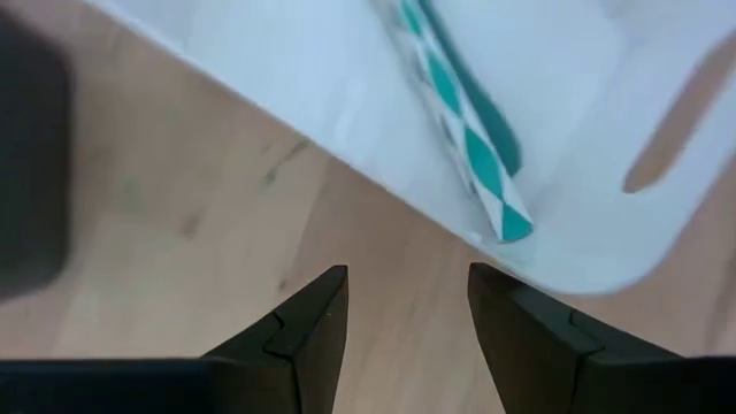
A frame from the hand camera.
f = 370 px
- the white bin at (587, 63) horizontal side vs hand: Right.
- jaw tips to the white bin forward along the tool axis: 9 cm.
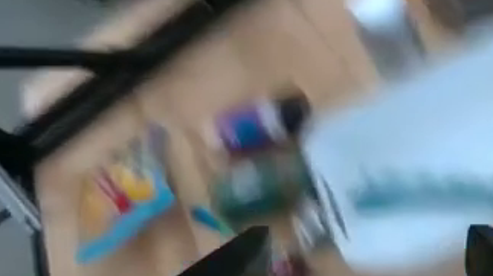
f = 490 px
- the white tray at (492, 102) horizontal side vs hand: Right.
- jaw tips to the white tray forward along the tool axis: 33 cm.
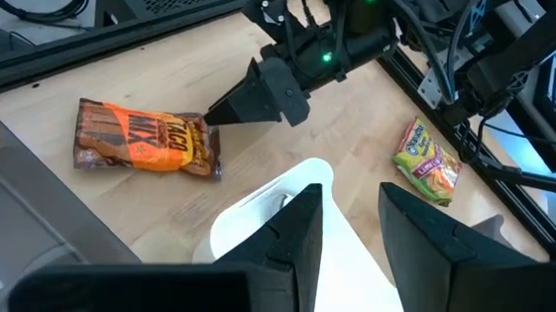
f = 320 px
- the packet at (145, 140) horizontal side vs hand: Left.
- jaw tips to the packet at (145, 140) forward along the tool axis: 16 cm.
